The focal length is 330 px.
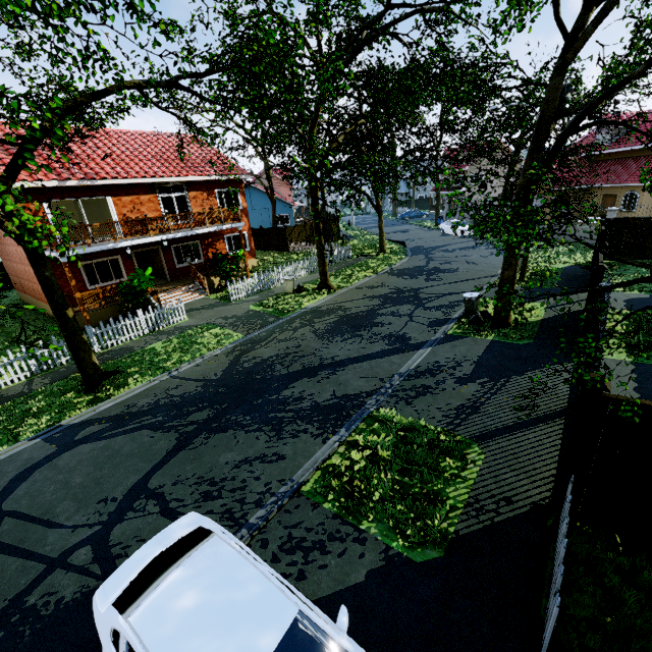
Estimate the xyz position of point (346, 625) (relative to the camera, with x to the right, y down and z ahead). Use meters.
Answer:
(0.22, 3.15, 3.44)

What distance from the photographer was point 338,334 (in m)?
13.2

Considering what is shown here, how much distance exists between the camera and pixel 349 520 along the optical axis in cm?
571

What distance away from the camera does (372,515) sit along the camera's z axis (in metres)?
5.70

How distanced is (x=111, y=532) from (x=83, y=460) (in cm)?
264

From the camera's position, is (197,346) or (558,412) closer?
(558,412)

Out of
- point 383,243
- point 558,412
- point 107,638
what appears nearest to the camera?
point 107,638

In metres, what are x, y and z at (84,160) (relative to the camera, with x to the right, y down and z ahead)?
(-12.57, -8.60, 16.94)

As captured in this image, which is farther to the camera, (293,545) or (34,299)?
(34,299)

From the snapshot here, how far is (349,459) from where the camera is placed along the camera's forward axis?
22.6ft

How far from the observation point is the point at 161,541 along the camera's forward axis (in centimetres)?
465

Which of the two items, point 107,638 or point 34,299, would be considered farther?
point 34,299

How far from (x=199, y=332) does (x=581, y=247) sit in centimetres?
2570

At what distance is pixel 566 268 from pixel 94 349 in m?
24.2

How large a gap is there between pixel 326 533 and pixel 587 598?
360 centimetres

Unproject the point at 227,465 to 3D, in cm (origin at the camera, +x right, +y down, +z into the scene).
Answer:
(-218, 309, 723)

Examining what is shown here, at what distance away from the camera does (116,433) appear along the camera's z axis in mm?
8609

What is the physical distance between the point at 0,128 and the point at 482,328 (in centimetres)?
2499

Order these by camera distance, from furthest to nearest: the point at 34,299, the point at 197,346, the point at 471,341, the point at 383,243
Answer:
the point at 383,243 → the point at 34,299 → the point at 197,346 → the point at 471,341

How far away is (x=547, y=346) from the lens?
10.5 m

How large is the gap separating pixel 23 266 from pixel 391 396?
2122 centimetres

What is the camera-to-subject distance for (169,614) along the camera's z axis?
3.40m

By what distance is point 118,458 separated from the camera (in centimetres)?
771
